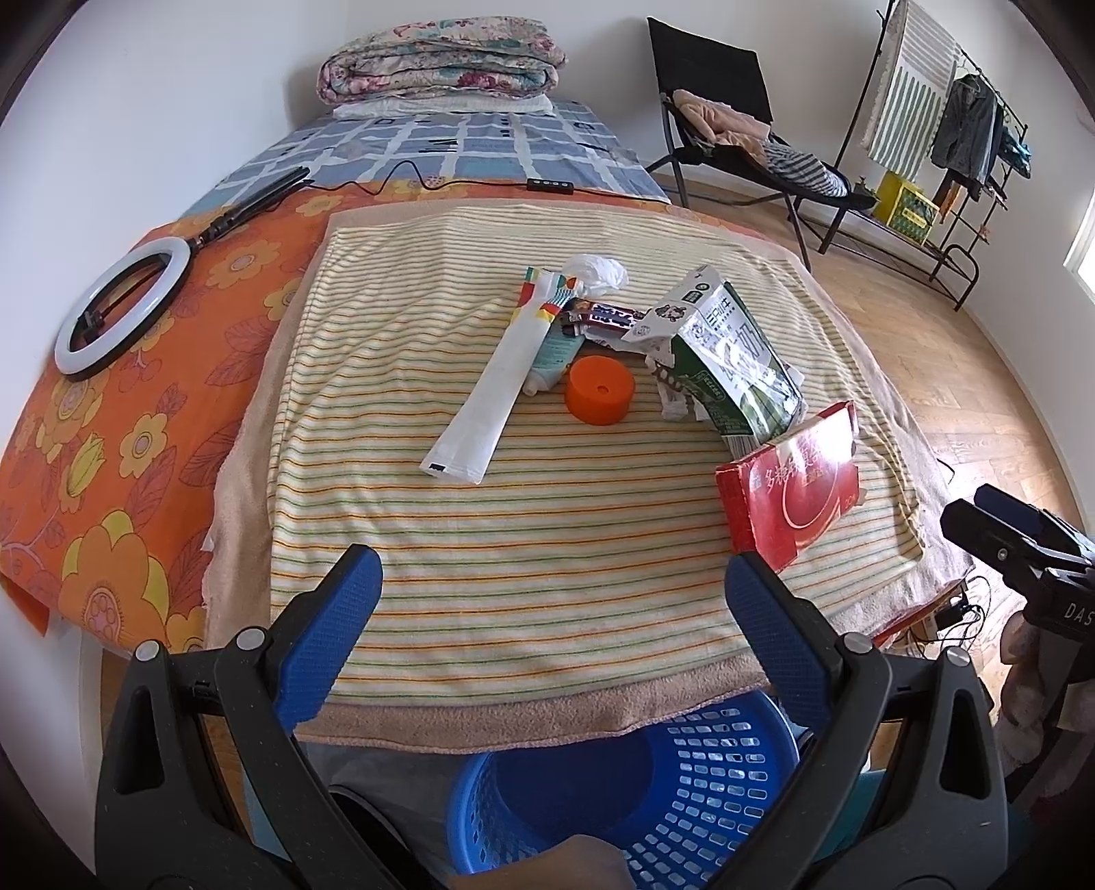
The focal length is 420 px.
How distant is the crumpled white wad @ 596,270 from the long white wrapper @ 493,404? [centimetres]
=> My estimate is 16.5 centimetres.
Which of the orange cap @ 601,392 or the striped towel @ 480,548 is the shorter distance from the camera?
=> The striped towel is closer.
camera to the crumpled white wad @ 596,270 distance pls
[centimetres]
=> The camera is 34.3 centimetres from the crumpled white wad @ 596,270.
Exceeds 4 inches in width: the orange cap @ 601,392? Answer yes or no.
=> No.
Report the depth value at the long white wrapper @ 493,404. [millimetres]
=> The camera is 261 millimetres from the long white wrapper @ 493,404.
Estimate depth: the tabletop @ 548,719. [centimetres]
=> The camera is 18.0 centimetres from the tabletop @ 548,719.
